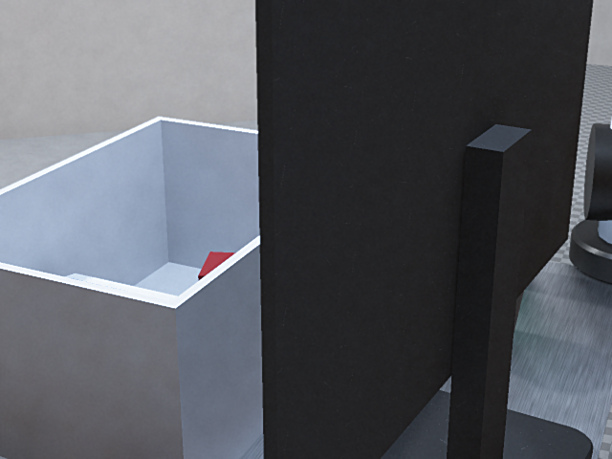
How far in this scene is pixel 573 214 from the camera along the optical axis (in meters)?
1.304

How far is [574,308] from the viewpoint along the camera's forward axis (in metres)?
1.060

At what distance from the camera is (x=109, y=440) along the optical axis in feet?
2.487

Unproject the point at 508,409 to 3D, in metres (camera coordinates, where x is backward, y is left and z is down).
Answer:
(-0.864, -0.170, 0.152)

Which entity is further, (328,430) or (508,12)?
(508,12)

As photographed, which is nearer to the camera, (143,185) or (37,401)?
(37,401)

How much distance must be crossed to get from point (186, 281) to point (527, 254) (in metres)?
0.416

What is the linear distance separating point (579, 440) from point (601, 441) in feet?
0.091

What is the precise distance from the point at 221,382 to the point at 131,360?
78 millimetres

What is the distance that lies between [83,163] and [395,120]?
1.660 feet

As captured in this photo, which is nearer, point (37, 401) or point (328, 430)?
point (328, 430)

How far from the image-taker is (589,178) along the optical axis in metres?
1.124

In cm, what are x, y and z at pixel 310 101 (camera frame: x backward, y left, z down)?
(-46.5, -0.2, -5.8)

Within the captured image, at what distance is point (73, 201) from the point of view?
38.60 inches

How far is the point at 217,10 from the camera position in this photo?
3842mm

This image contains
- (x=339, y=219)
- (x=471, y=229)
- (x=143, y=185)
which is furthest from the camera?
(x=143, y=185)

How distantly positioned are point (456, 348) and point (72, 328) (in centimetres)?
27.3

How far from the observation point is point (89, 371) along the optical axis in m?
0.742

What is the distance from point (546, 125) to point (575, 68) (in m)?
0.076

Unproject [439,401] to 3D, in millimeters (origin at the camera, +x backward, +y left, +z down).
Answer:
(-877, -114, 147)

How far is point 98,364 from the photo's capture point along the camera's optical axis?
736mm

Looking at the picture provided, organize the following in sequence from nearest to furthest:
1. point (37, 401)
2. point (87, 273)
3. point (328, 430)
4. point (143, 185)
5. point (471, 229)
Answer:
1. point (328, 430)
2. point (471, 229)
3. point (37, 401)
4. point (87, 273)
5. point (143, 185)

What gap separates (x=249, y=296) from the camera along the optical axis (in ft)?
2.574
